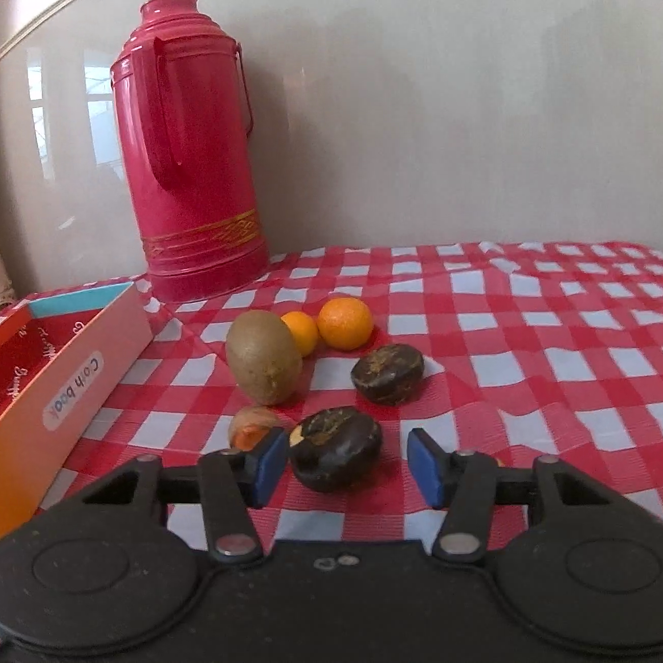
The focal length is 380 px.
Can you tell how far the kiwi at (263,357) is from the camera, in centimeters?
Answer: About 20.6 centimeters from the camera.
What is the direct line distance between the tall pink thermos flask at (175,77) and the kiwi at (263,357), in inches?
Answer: That's roughly 11.4 inches.
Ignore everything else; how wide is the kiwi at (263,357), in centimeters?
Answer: 4.0 centimeters, roughly.
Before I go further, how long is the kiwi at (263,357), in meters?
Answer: About 0.058 meters, I think.
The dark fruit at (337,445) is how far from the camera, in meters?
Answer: I'd say 0.159 meters.
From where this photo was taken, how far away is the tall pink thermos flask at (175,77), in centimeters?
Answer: Around 26.3 centimeters.
